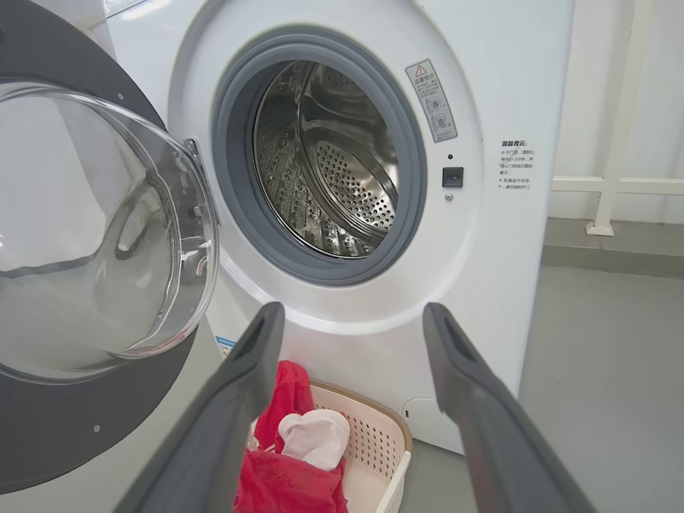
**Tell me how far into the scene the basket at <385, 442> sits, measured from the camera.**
Looks like 521 mm.

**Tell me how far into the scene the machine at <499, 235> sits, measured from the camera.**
Looks like 377 mm.

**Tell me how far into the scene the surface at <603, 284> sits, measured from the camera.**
Looks like 980 mm.

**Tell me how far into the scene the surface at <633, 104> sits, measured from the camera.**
Looks like 980 mm.

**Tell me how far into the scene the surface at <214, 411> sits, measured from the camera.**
Looks like 69 mm.

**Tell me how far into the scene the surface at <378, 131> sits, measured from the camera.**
Looks like 777 mm.

